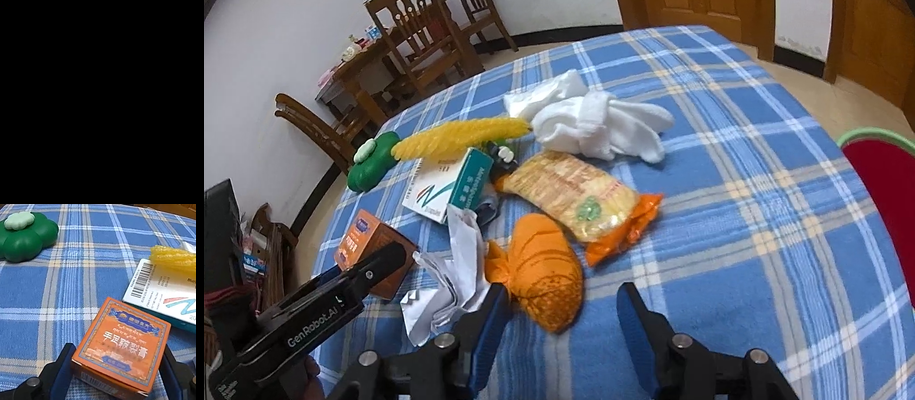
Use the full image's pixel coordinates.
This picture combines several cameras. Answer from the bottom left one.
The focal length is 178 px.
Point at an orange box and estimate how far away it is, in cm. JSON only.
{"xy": [123, 347], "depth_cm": 9.1}
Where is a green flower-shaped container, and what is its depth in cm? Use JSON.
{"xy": [22, 240], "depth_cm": 16.4}
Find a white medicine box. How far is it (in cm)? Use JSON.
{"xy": [178, 298], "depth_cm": 14.1}
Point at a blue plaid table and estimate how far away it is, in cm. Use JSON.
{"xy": [5, 312], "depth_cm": 13.5}
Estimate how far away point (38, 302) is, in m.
0.150
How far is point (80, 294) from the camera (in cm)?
16.4
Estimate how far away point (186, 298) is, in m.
0.140
